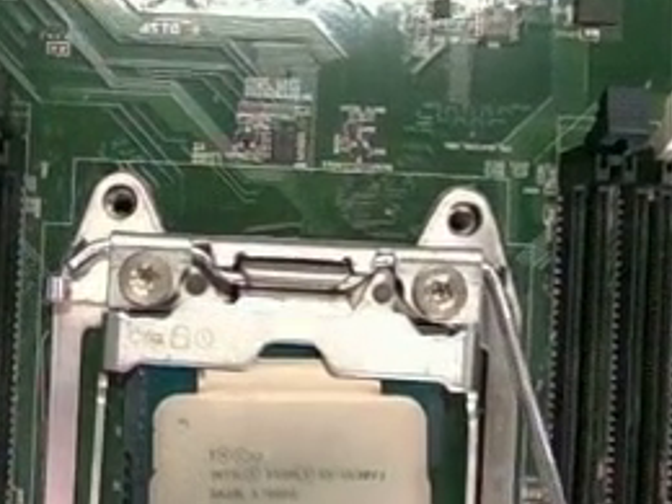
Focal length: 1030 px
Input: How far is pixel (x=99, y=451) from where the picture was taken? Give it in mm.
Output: Around 158 millimeters
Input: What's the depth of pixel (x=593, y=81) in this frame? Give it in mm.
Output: Around 178 millimeters
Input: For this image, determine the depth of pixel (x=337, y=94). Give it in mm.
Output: Around 172 millimeters
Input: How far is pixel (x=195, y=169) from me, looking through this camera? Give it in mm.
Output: Around 167 millimeters
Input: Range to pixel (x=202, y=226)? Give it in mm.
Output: Around 167 millimeters
